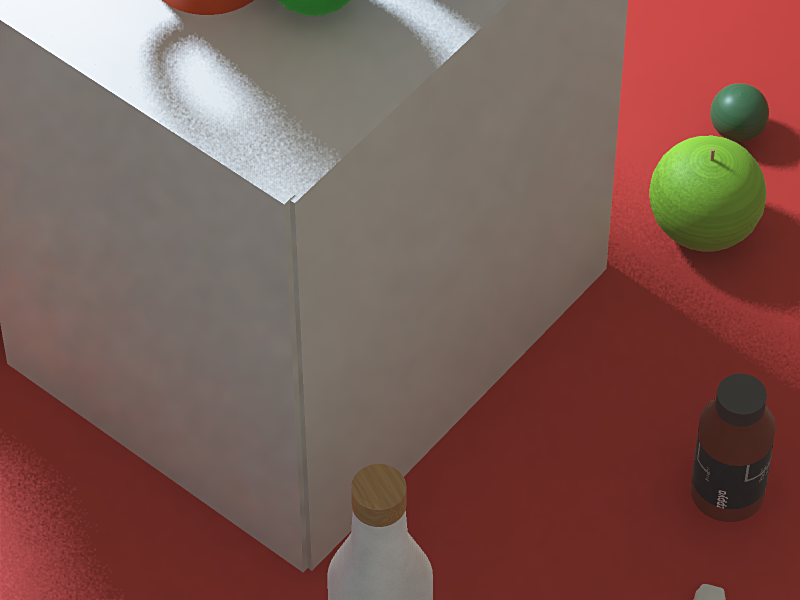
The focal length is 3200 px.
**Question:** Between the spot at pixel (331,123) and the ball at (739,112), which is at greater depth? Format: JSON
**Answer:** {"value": "ball at (739,112)"}

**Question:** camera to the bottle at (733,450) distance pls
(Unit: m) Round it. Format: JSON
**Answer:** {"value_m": 1.9}

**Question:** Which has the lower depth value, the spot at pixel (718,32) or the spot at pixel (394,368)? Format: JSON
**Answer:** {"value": "spot at pixel (394,368)"}

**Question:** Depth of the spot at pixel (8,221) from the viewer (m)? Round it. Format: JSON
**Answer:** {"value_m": 1.9}

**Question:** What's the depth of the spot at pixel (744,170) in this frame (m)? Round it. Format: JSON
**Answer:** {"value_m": 2.1}

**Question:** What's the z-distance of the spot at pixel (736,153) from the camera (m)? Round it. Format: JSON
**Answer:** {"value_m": 2.1}

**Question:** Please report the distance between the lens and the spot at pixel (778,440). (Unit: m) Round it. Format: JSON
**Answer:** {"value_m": 2.0}

